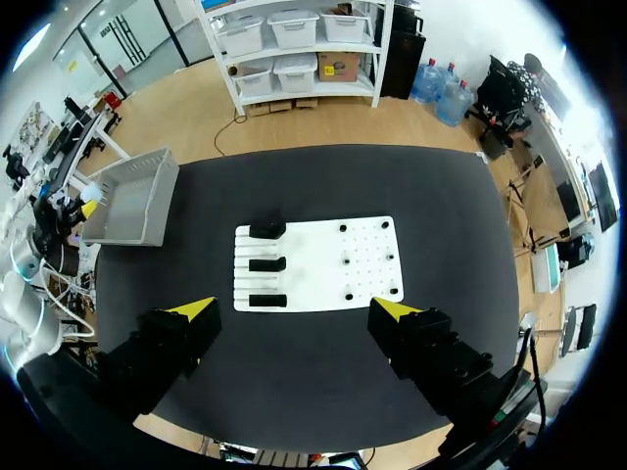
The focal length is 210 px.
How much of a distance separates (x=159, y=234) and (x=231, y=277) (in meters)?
0.204

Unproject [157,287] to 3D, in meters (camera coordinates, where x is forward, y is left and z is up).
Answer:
(0.363, 0.318, -0.130)

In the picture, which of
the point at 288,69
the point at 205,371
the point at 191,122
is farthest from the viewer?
the point at 191,122

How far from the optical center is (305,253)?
0.357 metres

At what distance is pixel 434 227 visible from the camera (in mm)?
355

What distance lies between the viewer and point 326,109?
1.484 meters

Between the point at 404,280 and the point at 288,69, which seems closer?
the point at 404,280

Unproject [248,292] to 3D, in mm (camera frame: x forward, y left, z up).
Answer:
(341, 92, -111)

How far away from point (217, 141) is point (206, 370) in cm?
162.4

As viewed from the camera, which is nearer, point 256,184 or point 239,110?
point 256,184

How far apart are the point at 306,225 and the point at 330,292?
0.126 m

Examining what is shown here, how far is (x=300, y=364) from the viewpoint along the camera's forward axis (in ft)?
0.985

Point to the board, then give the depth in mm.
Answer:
[371,279], 331 mm

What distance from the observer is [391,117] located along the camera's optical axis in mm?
1404

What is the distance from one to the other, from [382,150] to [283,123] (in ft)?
4.148

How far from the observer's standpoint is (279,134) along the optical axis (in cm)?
143.2

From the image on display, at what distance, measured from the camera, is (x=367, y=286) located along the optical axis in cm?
32.8

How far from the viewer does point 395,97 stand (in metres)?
1.481
